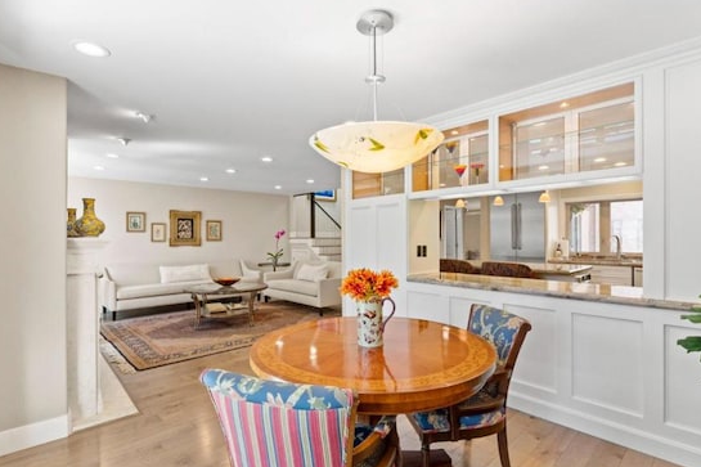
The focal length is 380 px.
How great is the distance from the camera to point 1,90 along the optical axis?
2240mm

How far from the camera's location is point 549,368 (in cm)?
277

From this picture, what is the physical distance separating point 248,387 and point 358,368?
0.58m

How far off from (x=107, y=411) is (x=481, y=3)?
11.6ft

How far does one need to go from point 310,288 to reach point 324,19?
4910mm

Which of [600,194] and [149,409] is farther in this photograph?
[600,194]

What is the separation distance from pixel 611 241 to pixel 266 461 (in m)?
6.35

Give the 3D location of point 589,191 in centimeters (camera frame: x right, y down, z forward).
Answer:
(362, -64, 590)

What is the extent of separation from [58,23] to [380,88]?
191cm

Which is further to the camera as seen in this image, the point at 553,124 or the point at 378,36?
the point at 553,124

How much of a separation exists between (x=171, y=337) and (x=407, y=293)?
3.12 meters

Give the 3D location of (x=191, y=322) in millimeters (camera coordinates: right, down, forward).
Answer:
(-2379, 1322, 5477)

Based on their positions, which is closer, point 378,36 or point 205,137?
point 378,36

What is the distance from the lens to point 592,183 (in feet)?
8.78

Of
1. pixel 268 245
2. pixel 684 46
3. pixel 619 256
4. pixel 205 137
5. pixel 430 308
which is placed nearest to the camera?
pixel 684 46

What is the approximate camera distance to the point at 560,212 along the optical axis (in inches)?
242

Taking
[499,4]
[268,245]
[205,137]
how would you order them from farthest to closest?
[268,245], [205,137], [499,4]

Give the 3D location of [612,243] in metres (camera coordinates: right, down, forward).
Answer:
(3.94, 0.16, 5.86)

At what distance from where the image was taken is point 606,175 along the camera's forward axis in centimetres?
254

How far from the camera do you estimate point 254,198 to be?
8.78 m

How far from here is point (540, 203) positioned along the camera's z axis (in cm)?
599

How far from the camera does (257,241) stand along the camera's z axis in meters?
8.85

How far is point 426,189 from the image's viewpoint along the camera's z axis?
3.52 metres
